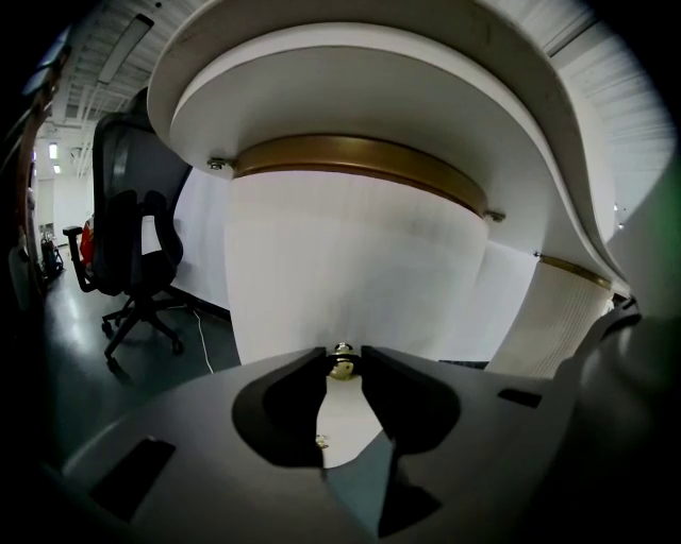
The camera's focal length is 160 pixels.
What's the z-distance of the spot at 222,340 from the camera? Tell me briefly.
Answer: The range from the camera to the spot at 222,340 is 72.8 cm.
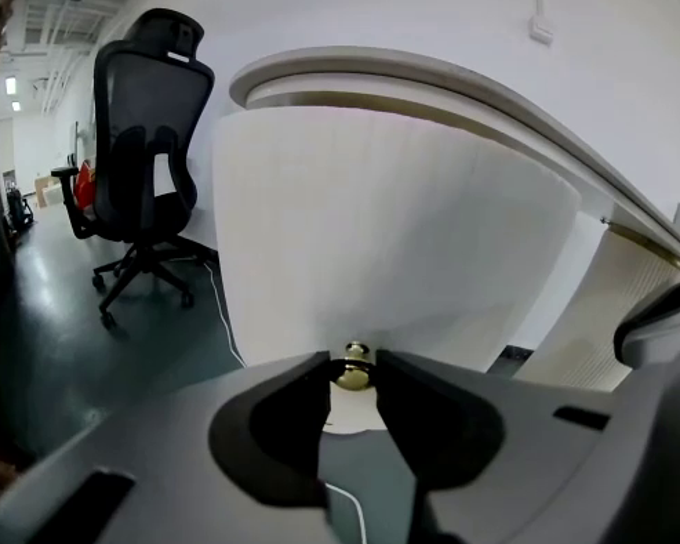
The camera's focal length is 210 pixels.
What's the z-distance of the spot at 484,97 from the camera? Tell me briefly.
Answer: The range from the camera to the spot at 484,97 is 8.8 cm.
